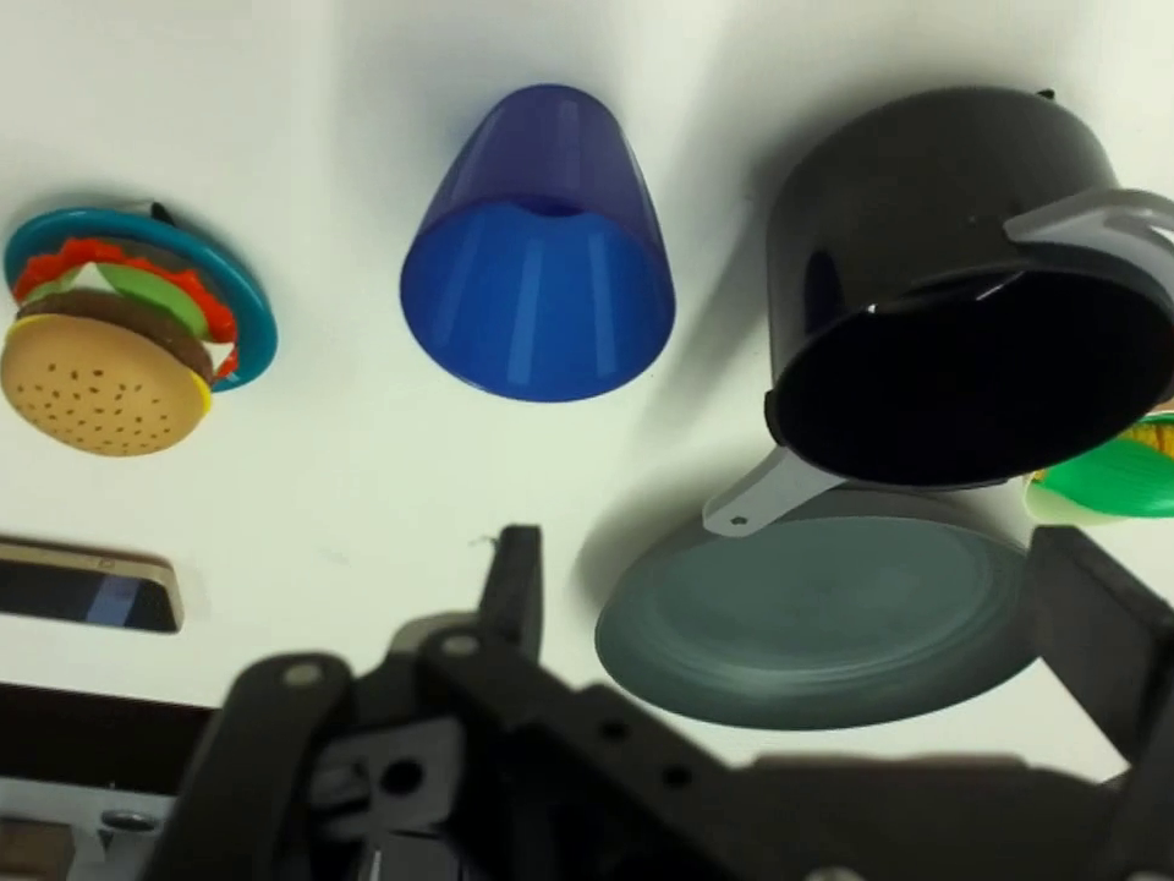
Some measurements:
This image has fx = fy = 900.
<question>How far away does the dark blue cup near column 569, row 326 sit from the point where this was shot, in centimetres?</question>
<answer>25.6cm</answer>
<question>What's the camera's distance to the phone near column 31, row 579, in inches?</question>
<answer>19.5in</answer>
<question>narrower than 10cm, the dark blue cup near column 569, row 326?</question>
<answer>Yes</answer>
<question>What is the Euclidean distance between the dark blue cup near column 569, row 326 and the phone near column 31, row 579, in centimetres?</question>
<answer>40.3cm</answer>
